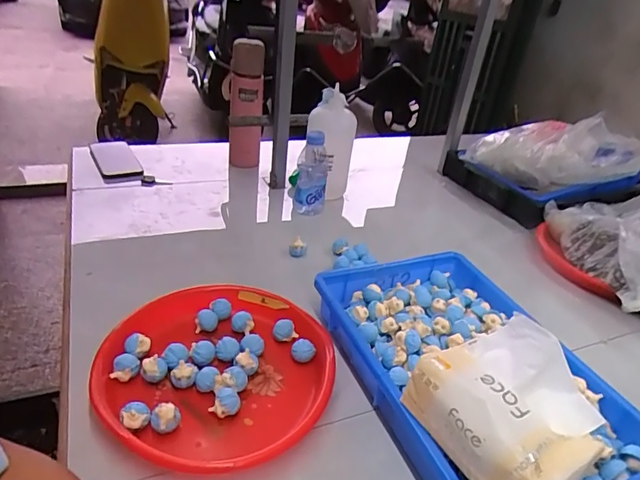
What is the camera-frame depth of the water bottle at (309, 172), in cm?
86.3
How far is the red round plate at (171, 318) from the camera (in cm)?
52.8
